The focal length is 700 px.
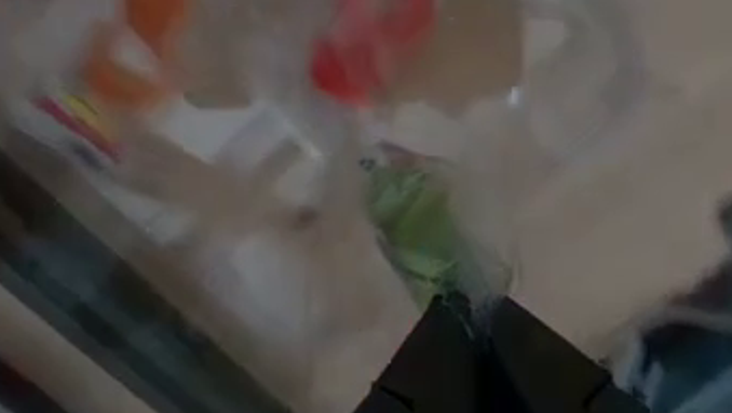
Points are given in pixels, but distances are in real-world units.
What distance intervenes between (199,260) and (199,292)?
0.012m

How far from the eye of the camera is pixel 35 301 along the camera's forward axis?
0.694ft

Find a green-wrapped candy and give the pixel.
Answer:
(413, 232)

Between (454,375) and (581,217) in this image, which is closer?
(454,375)

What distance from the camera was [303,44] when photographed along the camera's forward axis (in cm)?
19.8

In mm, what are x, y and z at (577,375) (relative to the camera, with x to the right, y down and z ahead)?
(23, 18, 75)

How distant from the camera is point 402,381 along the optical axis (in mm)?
75

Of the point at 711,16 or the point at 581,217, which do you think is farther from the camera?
the point at 581,217

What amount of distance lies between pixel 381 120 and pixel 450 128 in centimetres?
2.1

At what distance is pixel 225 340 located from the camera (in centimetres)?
23.2

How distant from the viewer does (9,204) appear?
0.207m

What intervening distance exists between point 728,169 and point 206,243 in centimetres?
16.6

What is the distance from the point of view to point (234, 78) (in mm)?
200

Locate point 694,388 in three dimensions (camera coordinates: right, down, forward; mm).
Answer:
(118, 65, 246)

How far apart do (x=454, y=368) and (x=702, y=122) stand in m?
0.169

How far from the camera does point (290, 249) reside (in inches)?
8.69

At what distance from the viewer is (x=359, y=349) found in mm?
235

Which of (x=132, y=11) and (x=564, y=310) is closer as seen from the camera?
(x=132, y=11)
